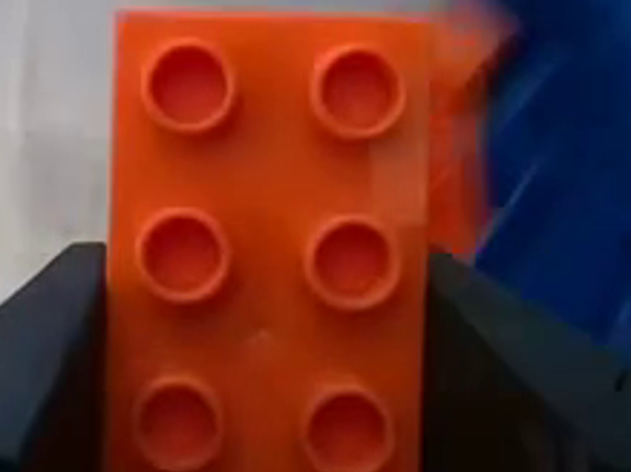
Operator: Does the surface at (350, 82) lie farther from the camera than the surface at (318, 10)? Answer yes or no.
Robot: no
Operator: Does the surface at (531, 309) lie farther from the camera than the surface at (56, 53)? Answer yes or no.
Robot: no
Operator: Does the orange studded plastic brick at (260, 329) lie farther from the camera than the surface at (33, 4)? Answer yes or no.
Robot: no
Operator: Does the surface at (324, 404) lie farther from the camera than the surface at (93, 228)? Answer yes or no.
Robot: no
